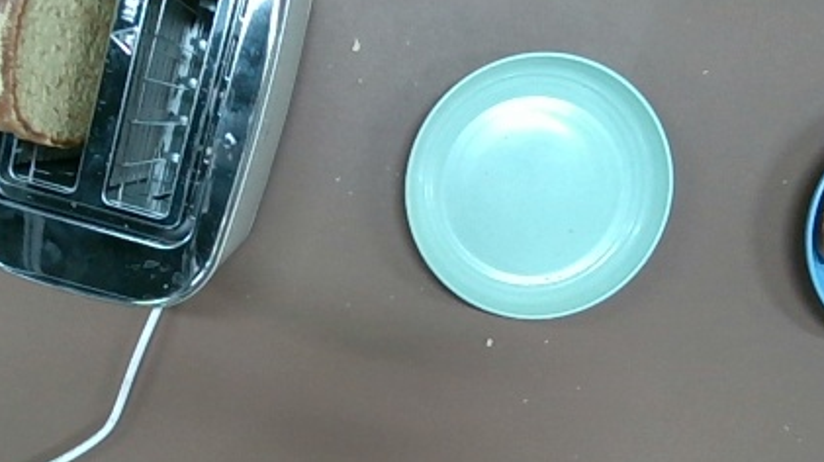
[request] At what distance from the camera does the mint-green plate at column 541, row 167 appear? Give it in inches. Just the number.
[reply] 22.9
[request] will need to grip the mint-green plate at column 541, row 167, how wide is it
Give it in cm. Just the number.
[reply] 20.0
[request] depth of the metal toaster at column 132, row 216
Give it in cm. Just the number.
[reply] 41.7
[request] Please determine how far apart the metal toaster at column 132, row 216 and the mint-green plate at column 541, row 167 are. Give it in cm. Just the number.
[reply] 32.1
